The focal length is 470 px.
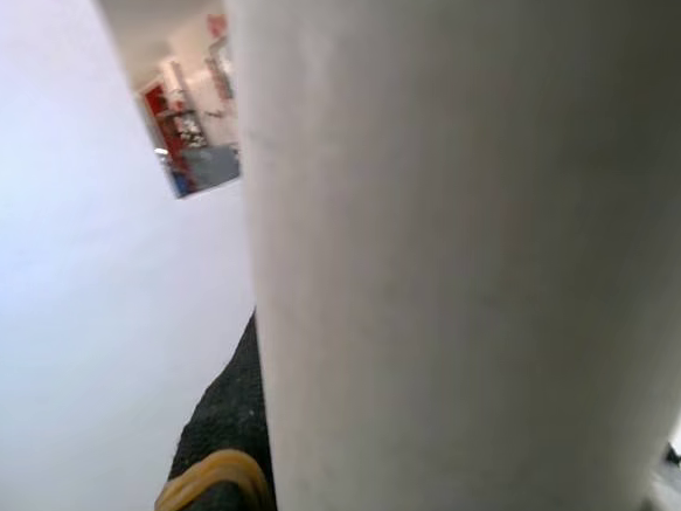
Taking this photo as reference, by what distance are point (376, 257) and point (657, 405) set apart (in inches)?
1.62

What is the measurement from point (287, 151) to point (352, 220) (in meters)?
0.012

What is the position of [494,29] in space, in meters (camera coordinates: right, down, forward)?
(0.015, -0.022, 0.045)

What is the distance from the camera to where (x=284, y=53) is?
54mm

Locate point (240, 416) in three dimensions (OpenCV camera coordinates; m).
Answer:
(-0.015, 0.024, 0.072)

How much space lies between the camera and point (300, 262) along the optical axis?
60 mm

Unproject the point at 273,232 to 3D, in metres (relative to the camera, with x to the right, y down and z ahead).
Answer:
(-0.009, -0.003, 0.063)

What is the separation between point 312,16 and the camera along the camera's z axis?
0.161 feet

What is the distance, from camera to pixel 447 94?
0.153 ft

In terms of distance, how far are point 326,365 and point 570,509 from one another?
38mm

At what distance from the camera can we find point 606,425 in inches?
2.28

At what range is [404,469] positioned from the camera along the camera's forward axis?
0.063 metres

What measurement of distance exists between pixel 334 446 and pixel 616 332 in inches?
1.51

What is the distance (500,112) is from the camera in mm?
46

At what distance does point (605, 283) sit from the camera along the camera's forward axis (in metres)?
0.050

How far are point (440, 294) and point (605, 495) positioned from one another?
1.50 inches

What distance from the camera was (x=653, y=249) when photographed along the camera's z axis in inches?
1.95

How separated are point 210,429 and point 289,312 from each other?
2.2cm
